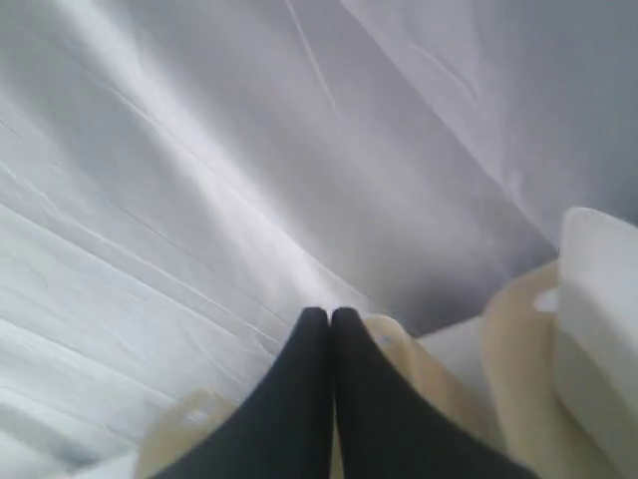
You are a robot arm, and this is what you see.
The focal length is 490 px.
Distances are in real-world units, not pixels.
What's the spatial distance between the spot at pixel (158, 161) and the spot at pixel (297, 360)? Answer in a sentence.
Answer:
The distance separating the spot at pixel (158, 161) and the spot at pixel (297, 360) is roughly 53.7 centimetres.
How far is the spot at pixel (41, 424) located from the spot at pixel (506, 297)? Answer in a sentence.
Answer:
The distance of the spot at pixel (41, 424) from the spot at pixel (506, 297) is about 104.5 centimetres.
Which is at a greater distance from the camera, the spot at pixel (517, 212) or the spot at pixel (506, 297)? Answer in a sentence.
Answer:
Between the spot at pixel (517, 212) and the spot at pixel (506, 297), the one lying at greater depth is the spot at pixel (517, 212).
